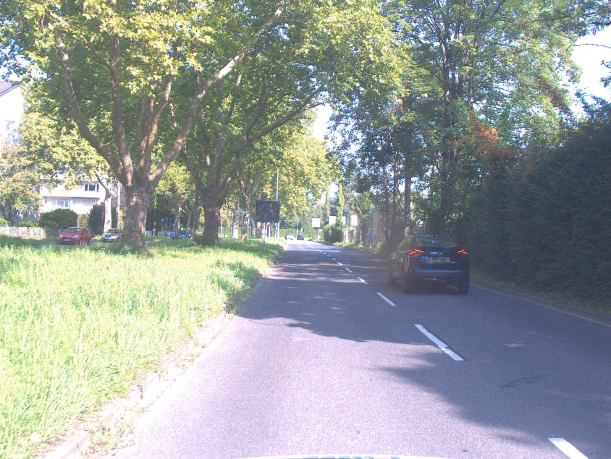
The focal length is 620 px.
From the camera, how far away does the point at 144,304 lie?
843 cm

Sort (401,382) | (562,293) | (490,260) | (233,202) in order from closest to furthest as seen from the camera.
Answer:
1. (401,382)
2. (562,293)
3. (490,260)
4. (233,202)

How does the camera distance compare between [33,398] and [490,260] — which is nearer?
[33,398]

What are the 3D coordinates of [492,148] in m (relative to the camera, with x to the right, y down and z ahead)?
(6.16, -2.54, 20.12)

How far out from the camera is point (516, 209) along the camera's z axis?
56.3 feet

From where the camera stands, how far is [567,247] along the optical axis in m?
13.9

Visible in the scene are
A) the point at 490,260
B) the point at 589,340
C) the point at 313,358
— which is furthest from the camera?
the point at 490,260

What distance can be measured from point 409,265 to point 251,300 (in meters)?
4.29

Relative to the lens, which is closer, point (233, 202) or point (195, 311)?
point (195, 311)

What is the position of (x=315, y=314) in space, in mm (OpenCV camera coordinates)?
(197, 1607, 12273)

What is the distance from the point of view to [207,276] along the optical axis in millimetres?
14327

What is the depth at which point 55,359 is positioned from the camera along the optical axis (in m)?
5.40

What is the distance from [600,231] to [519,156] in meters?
6.27

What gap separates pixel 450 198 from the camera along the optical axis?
25626 mm

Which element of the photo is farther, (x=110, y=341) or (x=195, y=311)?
(x=195, y=311)

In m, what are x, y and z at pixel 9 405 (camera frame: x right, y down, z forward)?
(-1.98, 1.12, 4.18)

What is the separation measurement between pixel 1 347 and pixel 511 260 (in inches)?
609

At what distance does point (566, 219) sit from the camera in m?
14.3

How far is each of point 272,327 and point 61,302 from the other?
3.52 m

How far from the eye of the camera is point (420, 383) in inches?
264

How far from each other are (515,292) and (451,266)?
2.26m

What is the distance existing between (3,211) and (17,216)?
3.07 metres

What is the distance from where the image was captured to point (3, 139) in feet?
190
